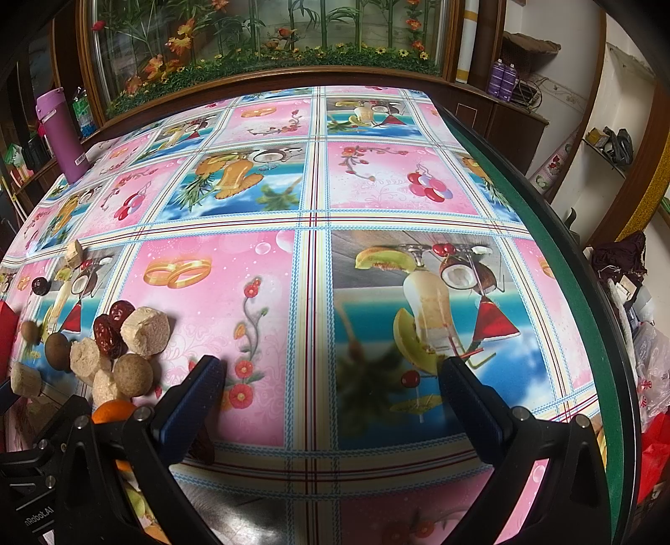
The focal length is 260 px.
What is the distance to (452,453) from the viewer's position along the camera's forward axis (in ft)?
0.287

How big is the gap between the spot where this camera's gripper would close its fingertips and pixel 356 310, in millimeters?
25

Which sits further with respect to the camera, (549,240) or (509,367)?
(549,240)

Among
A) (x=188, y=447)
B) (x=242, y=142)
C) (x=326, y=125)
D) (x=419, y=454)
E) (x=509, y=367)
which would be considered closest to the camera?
(x=188, y=447)

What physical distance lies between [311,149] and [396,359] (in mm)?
220

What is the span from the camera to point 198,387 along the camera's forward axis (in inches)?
3.27

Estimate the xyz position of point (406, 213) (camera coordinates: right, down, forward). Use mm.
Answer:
(54, -51, 178)

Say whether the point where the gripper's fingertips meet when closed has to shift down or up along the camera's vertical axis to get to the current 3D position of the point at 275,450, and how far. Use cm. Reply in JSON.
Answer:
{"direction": "down", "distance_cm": 3.4}

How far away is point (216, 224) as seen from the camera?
0.170m

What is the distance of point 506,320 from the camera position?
127 mm

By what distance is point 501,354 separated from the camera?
114 mm

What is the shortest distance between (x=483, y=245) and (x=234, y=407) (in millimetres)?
184

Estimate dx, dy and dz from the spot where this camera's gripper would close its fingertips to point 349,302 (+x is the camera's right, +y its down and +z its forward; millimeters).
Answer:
(8, -27, 6)

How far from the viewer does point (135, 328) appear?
9.5cm

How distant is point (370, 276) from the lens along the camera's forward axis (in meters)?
0.144

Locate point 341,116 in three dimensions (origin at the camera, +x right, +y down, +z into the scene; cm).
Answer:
(1.3, -22.7, 29.8)

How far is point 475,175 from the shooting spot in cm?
22.4

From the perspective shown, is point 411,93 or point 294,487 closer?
point 294,487

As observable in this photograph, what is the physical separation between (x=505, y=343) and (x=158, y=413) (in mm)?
163

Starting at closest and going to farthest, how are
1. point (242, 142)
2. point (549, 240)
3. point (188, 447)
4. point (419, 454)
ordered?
point (188, 447) → point (419, 454) → point (549, 240) → point (242, 142)

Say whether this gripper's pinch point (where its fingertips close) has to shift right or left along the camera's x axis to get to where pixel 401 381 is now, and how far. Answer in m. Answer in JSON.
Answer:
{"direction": "right", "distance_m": 0.031}

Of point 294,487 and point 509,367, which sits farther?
point 509,367

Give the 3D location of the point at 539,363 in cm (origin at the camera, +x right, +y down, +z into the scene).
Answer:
(12.1, 4.7, 10.9)

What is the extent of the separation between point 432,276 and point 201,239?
15.3cm

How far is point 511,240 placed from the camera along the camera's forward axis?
0.167 metres

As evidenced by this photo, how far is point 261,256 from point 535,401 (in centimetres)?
18.2

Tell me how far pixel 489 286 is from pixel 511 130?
1.306m
